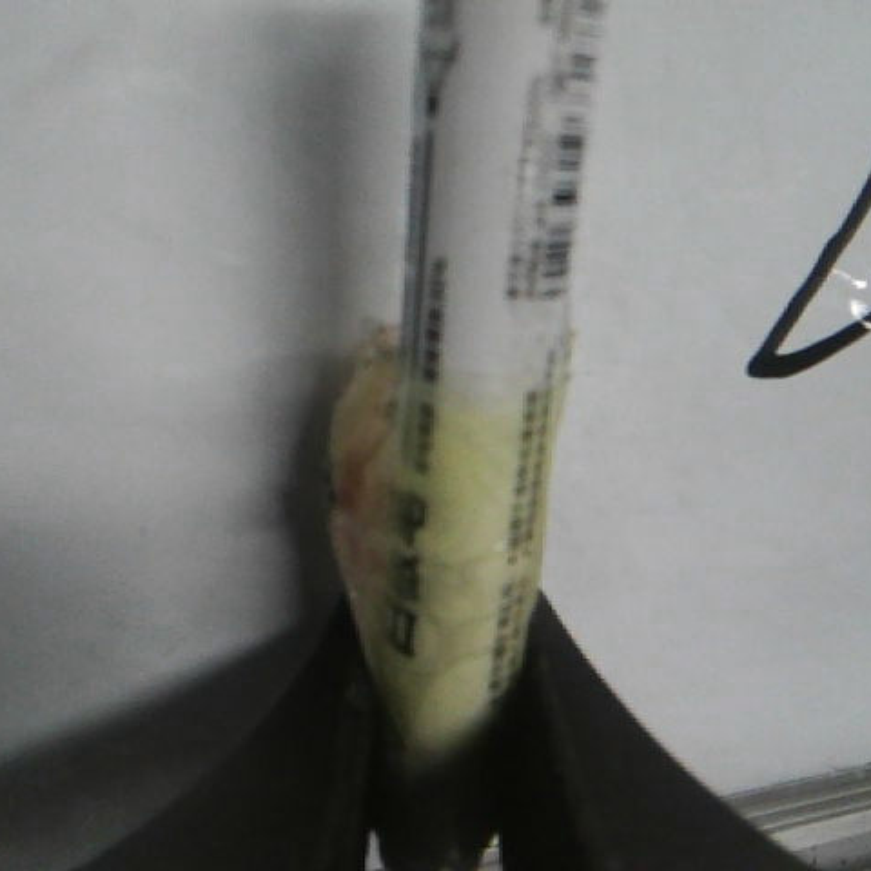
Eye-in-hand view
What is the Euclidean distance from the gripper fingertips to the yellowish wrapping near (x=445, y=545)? 3.5 cm
